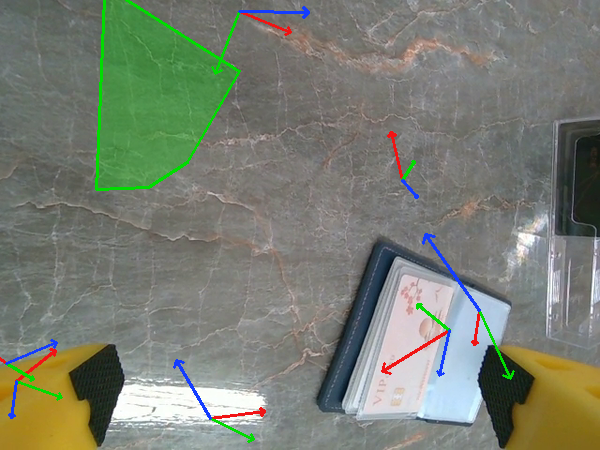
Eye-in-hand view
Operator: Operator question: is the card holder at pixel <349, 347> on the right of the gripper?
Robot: yes
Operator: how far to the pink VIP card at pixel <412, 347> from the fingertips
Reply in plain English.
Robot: The gap is 161 mm.
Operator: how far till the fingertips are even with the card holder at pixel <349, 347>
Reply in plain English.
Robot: 92 mm from the fingertips.
